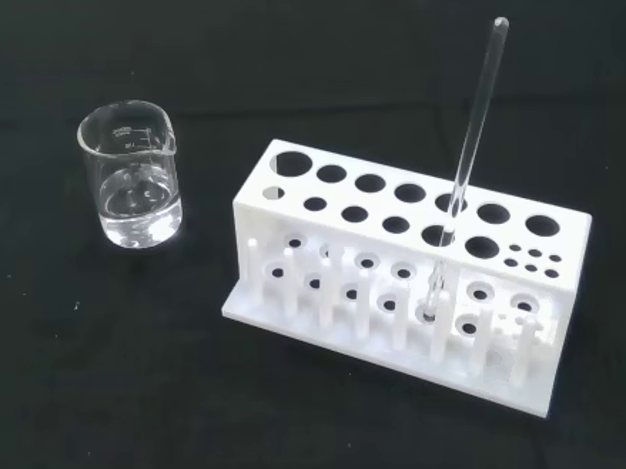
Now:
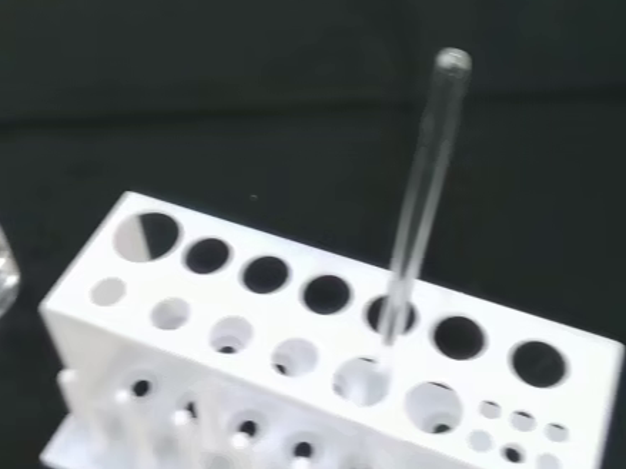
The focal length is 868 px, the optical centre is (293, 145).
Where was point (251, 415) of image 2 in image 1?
[353, 287]
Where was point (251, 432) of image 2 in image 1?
[353, 298]
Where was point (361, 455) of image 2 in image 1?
[428, 305]
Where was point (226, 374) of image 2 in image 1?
[355, 234]
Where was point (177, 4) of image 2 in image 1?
[262, 39]
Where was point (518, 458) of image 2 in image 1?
[534, 269]
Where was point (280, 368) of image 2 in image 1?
[388, 230]
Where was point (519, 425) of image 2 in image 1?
[533, 254]
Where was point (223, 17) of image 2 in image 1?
[297, 47]
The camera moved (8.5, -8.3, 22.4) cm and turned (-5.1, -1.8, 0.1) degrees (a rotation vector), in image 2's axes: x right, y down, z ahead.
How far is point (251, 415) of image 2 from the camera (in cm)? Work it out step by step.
Same point in image 1: (353, 287)
Lens distortion: small
Corrected for the turn = (353, 287) rotated by (5.1, 1.8, -0.1) degrees = (380, 209)
Shift in y = 209 - 415 = -206 px
Pixels from centre = 209 - 145 = 64 px
Depth = (focal length * move down - pixels from centre * move ahead) / shift = (868 * (-8.3) - 64 * 22.4) / (-206) = (-7204.4 - 1433.6) / (-206) = -8638 / (-206) = 41.9 cm
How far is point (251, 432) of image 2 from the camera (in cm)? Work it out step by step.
Same point in image 1: (353, 298)
Lens distortion: small
Corrected for the turn = (353, 298) rotated by (5.1, 1.8, -0.1) degrees = (380, 220)
Shift in y = 220 - 432 = -212 px
Pixels from centre = 220 - 145 = 75 px
Depth = (focal length * move down - pixels from centre * move ahead) / shift = (868 * (-8.3) - 75 * 22.4) / (-212) = (-7204.4 - 1680) / (-212) = -8884.4 / (-212) = 41.9 cm
